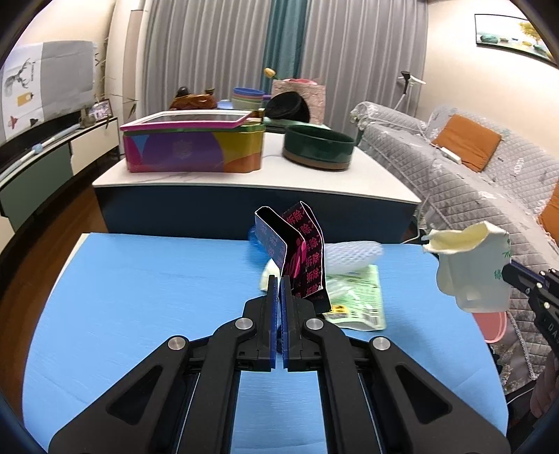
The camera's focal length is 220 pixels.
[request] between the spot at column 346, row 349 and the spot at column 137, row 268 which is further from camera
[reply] spot at column 137, row 268
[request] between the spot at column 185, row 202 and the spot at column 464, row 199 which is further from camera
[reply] spot at column 464, row 199
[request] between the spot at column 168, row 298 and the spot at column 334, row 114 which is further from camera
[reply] spot at column 334, row 114
